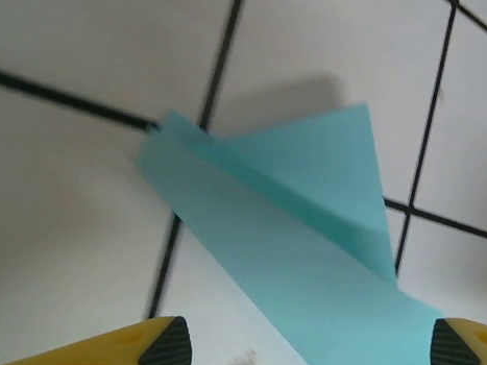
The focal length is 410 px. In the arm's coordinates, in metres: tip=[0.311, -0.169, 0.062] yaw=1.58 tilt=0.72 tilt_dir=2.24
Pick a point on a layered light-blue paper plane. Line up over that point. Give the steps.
Layered light-blue paper plane: at (282, 201)
Where the gripper would land: (219, 282)
Gap right in the image ≈ 0.023 m
Gap up in the image ≈ 0.027 m
Image right, in the arm's axes = (cos(yaw), sin(yaw)) = (cos(1.58), sin(1.58)) = (-0.009, 1.000)
Image up, in the arm's axes = (-sin(yaw), cos(yaw)) = (-1.000, -0.009)
Move = gap right × image right + gap up × image up = 0.023 × (-0.009, 1.000) + 0.027 × (-1.000, -0.009) = (-0.027, 0.023) m
Goal = tip + move = (0.311, -0.169) + (-0.027, 0.023) = (0.284, -0.146) m
Distance to move = √((-0.027)² + 0.023²) = 0.035 m
Lined up to begin with (within 0.02 m)? 0.035 ≥ 0.02, so no
